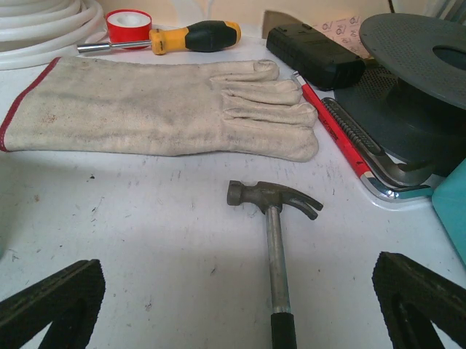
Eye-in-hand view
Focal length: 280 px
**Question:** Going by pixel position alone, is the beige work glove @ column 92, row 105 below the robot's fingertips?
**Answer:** No.

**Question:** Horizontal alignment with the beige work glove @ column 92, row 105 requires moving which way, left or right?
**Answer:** That's left.

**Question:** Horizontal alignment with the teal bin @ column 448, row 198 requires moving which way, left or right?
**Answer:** That's right.

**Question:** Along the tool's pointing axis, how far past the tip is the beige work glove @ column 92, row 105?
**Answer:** About 154 millimetres, forward only.

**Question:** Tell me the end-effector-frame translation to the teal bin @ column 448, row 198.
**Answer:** You'd move 158 millimetres to the right, 37 millimetres down and 109 millimetres forward.

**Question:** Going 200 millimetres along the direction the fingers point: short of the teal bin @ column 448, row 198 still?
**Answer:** no

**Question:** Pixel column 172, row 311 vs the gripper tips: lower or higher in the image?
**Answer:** Pixel column 172, row 311 is lower in the image.

